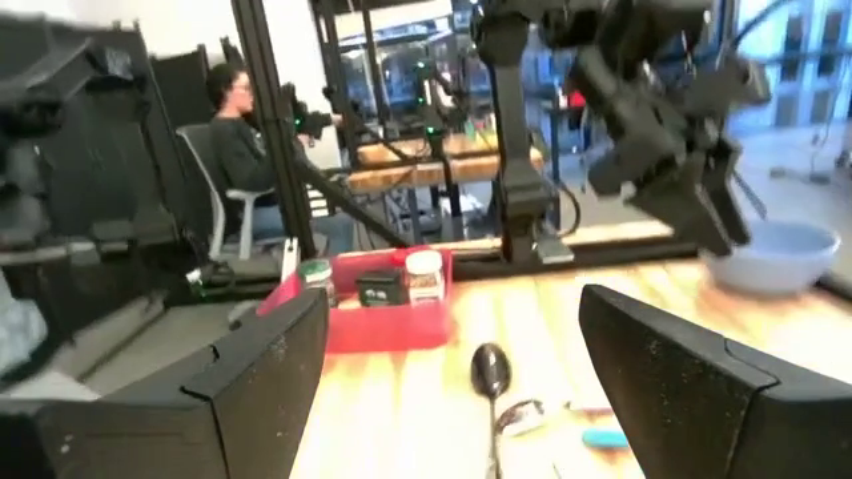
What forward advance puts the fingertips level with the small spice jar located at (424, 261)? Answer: Roughly 41.5cm.
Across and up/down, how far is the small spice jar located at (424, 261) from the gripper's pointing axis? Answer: The gripper should go 1.1cm to the left and 16.9cm down.
